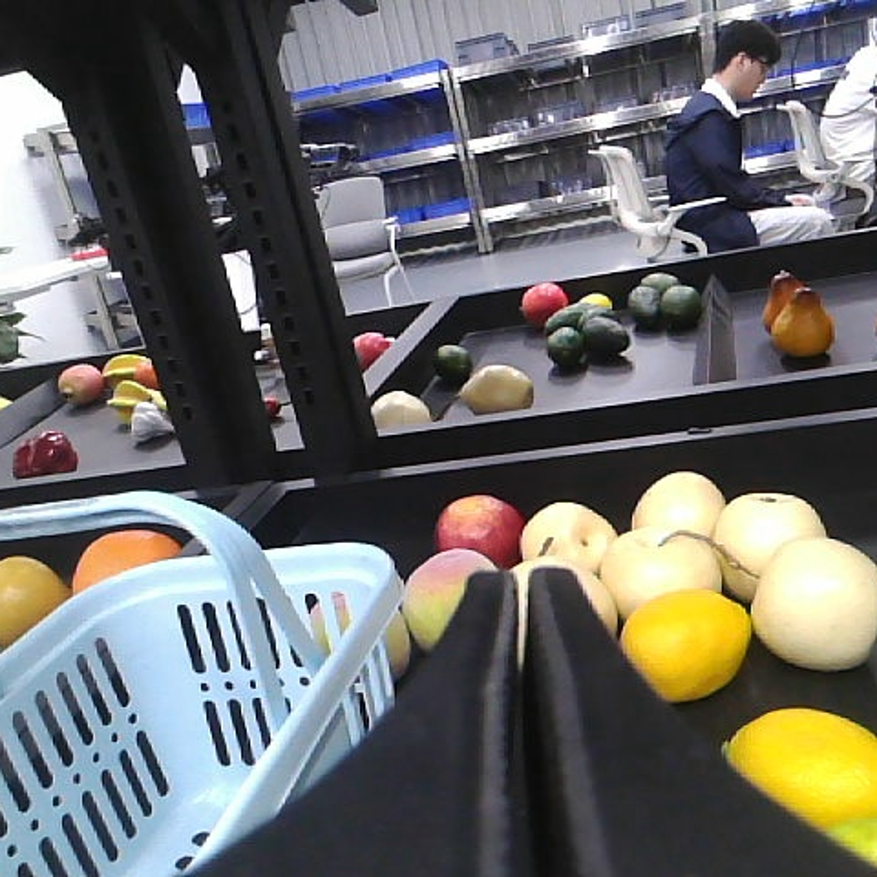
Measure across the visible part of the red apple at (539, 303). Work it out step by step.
True size ≈ 7.8 cm
Endpoints: (524, 318), (558, 287)
Apparent size = sqrt((558 - 524)^2 + (318 - 287)^2) = 46 px
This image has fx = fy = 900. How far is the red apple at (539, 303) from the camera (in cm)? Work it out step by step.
Depth = focal length * true size / apparent size = 900 * 7.8 / 46 = 152.6 cm
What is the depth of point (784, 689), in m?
0.559
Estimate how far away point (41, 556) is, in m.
0.959
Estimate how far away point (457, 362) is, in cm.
133.4
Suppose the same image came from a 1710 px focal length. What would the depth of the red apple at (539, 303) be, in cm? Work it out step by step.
Depth = focal length * true size / apparent size = 1710 * 7.8 / 46 = 290.0 cm
